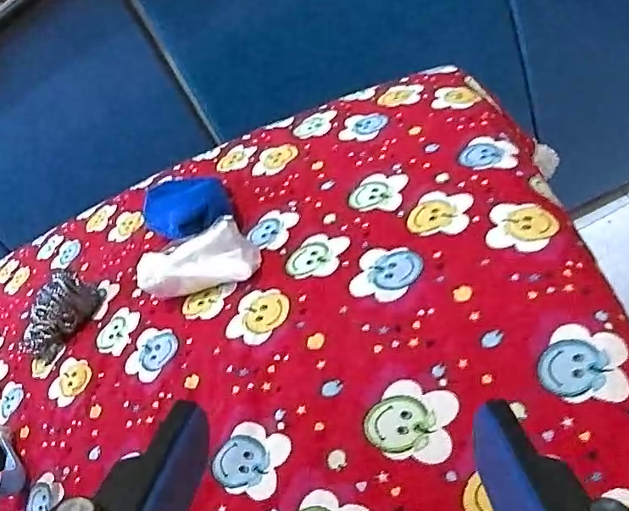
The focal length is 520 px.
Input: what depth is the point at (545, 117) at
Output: 77.7 cm
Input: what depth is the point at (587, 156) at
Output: 84.1 cm
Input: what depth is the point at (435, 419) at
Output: 19.7 cm
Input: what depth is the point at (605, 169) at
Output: 86.8 cm
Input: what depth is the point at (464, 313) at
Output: 22.7 cm
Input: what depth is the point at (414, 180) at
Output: 31.5 cm
